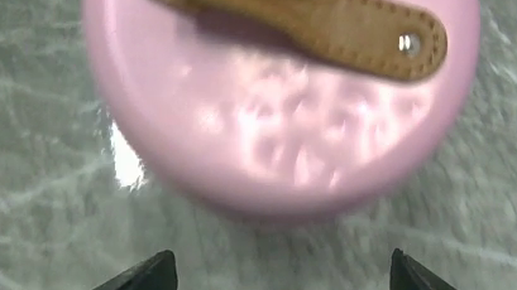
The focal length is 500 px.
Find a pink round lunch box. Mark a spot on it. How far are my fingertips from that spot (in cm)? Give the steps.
Where the fingertips would meet: at (279, 264), depth: about 14.9 cm
Pink round lunch box: at (267, 133), depth: about 12.3 cm
Forward = object depth - fingertip depth = 12.3 - 14.9 = -2.6 cm
Right of the fingertips: about -0.2 cm
Down from the fingertips: about -3.6 cm
Total distance = sqrt(forward^2 + right^2 + down^2) = sqrt((-2.6)^2 + (-0.2)^2 + (-3.6)^2) = 4.4 cm
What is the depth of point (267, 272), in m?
0.282
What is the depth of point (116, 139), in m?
0.282
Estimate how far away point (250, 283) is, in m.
0.281
